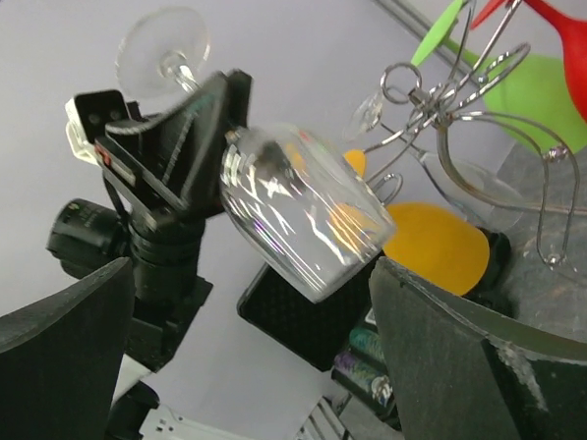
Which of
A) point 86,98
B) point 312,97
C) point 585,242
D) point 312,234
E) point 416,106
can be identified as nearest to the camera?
point 312,234

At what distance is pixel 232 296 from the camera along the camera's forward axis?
81.6cm

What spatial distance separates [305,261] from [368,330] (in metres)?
0.588

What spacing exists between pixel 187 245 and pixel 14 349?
0.254m

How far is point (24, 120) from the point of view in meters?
0.717

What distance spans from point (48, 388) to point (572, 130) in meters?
0.451

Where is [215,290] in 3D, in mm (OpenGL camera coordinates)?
(-150, -135, -807)

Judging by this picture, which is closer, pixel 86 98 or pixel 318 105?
pixel 86 98

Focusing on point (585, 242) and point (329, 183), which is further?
point (585, 242)

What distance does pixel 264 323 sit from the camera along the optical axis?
76.5 centimetres

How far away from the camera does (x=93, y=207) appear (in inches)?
13.52

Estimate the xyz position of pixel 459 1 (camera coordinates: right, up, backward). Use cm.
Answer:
(14.6, 19.4, -38.7)

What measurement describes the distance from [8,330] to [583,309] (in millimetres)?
592

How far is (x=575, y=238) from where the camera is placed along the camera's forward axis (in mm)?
594

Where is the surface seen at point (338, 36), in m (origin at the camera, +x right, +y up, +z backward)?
(0.088, 0.365, -0.851)

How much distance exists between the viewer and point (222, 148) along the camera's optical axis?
0.794 feet

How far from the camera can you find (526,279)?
619 millimetres

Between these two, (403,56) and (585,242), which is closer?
(585,242)

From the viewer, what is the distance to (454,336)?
0.089m

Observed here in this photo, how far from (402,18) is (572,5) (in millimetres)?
289

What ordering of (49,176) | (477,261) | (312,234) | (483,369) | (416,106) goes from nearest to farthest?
(483,369), (312,234), (416,106), (477,261), (49,176)

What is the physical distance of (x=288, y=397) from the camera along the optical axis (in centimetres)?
84.8

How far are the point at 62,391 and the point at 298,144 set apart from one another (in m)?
0.160
